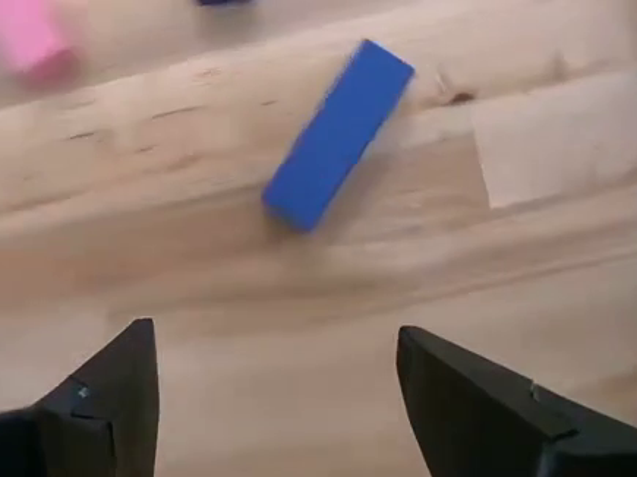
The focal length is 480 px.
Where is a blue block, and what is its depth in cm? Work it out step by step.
Position in the image: (366, 92)
Edge pixels: (283, 218), (391, 54)
Size in the image = √((391 - 283)² + (218 - 54)²) = 196 px
True size ≈ 7.6 cm
Depth = focal length × true size / size in the image = 480 × 7.6 / 196 = 18.6 cm
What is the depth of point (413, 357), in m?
0.10
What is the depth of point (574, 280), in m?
0.19
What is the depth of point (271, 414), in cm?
20.4
